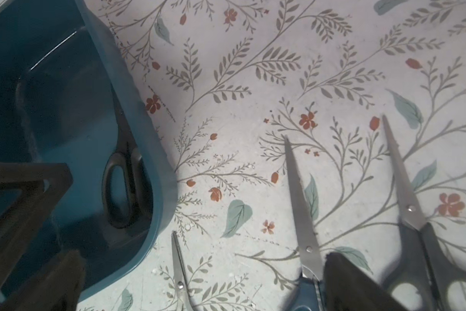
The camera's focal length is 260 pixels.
Moving straight along its axis, the tool tip reaches the level of the scissors at <424, 269> after 2.1 in.
For the jaws to point directly at the scissors at <424, 269>, the camera frame direction is down.
The lateral move that lines the hand up with the scissors at <424, 269> is 6.0 in to the right.
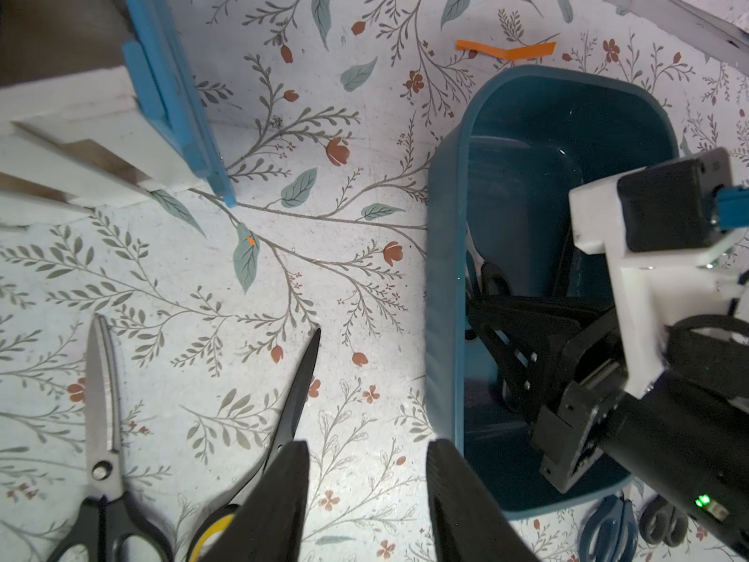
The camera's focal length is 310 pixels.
Moving straight along its axis, the tool tip reaches the level of the scissors at <112, 520> after 1.6 in.
For the jaws to point directly at the scissors at <112, 520>, the camera frame direction is down.
The lateral move that lines the hand up with the scissors at <112, 520> is 6.0 in to the left.
